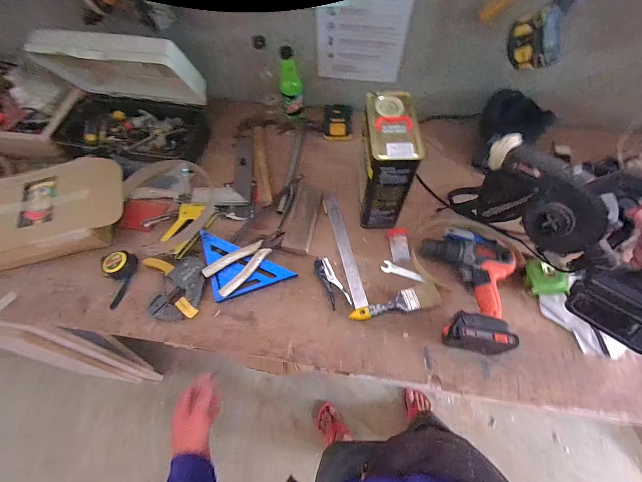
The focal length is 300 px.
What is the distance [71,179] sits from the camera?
28.33 inches

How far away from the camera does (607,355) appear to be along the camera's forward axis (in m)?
0.57

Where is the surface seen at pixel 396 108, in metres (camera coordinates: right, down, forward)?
(0.143, -0.250, 0.567)

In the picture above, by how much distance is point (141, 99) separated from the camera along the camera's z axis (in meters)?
0.85

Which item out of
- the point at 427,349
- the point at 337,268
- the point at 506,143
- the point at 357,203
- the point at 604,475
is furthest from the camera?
the point at 604,475

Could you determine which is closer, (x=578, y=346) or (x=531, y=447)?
(x=578, y=346)

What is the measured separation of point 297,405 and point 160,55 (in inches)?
51.13

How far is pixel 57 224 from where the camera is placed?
70.8 cm

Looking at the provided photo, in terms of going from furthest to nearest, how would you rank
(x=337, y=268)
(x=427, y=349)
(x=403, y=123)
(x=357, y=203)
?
(x=357, y=203) → (x=337, y=268) → (x=427, y=349) → (x=403, y=123)

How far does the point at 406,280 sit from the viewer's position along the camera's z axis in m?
0.66

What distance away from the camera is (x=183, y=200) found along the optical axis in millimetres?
756

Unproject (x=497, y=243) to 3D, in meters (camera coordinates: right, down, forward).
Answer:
(0.393, 0.005, 0.669)

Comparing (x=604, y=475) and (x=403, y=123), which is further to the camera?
(x=604, y=475)

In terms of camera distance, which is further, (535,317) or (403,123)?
(535,317)

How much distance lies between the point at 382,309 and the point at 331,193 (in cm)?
31.7

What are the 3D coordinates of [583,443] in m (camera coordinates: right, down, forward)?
(1.032, 0.793, 1.180)

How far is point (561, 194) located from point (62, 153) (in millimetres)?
1105

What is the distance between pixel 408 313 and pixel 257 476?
99.5 centimetres

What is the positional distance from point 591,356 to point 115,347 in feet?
4.66

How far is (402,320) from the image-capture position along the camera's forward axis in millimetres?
617

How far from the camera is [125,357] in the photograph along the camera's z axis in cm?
119.9

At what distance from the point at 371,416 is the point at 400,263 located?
85.6 centimetres

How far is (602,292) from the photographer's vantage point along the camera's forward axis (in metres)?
0.40
